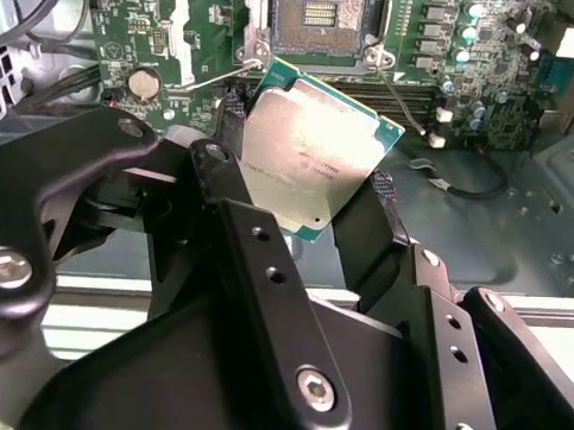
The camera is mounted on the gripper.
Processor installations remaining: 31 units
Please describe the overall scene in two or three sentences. A black mechanical gripper fills the foreground and holds a square processor with a silver metal top and a green edge. Behind it, a green circuit board with a socket, small electronic components and cables runs along the top of the view. Below the board is a grey metal surface with several loose wires.
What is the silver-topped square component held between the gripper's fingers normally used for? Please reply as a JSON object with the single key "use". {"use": "executing instructions and processing data in a computer"}
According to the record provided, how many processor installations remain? 31 units
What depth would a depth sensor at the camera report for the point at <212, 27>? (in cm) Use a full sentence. The point at <212, 27> has a depth from the camera of 28.8 centimetres.
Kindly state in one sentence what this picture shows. The picture shows a black gripper holding a computer processor near the socket of a green motherboard.
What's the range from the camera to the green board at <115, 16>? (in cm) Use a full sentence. The image puts the green board at <115, 16> at a depth of 28.2 centimetres.
